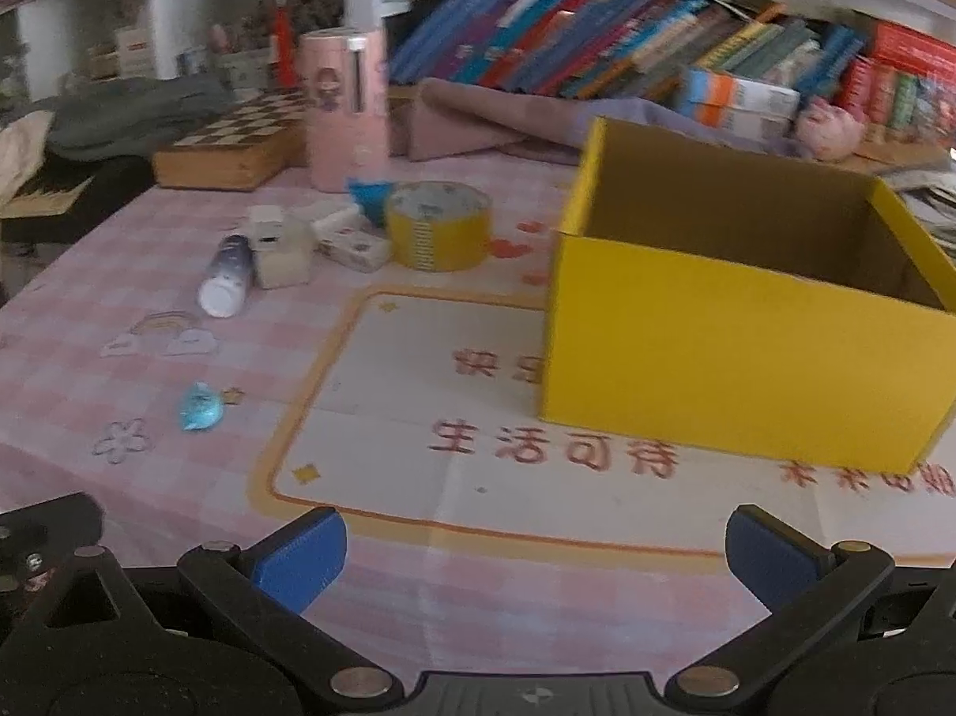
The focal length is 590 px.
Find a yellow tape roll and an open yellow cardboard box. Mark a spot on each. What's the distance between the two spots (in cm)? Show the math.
Yellow tape roll: pixel (437, 225), depth ≈ 42.3 cm
Open yellow cardboard box: pixel (751, 351), depth ≈ 27.5 cm
Offset across the image ≈ 20.3 cm
Depth offset = 42.3 − 27.5 = 14.8 cm
Total distance = √(offset across the image² + depth offset²) = √(20.3² + 14.8²) = 25.1 cm
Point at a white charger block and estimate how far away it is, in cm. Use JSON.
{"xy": [281, 249], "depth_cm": 40.9}
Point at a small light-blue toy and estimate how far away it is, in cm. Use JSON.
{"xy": [200, 406], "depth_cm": 30.4}
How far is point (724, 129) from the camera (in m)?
0.674
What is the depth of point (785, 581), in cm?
9.6
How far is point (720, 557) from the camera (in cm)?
27.0
